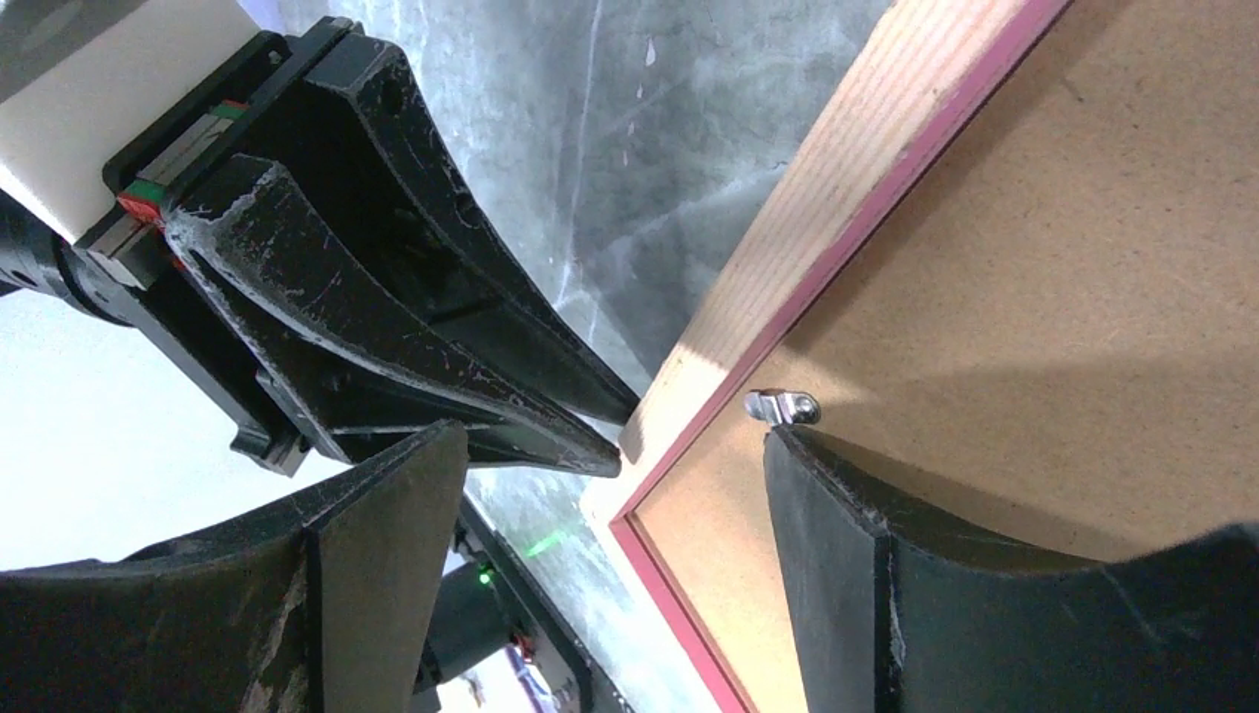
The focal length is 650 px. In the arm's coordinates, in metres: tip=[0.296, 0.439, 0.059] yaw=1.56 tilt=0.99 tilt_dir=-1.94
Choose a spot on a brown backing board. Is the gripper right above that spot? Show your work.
Brown backing board: at (1020, 352)
Spot straight below the gripper: (685, 404)
Gap right in the picture: about 0.064 m
Gap up in the picture: about 0.044 m
Picture right, in the arm's axes = (cos(yaw), sin(yaw)) = (cos(1.56), sin(1.56)) = (0.011, 1.000)
Picture up, in the arm's axes = (-sin(yaw), cos(yaw)) = (-1.000, 0.011)
Move = gap right * picture right + gap up * picture up = 0.064 * (0.011, 1.000) + 0.044 * (-1.000, 0.011) = (-0.043, 0.064) m
New position = tip + move = (0.296, 0.439) + (-0.043, 0.064) = (0.253, 0.503) m
Distance to move = sqrt((-0.043)^2 + 0.064^2) = 0.077 m
Lined up (within 0.02 m)? 0.077 >= 0.02, so no
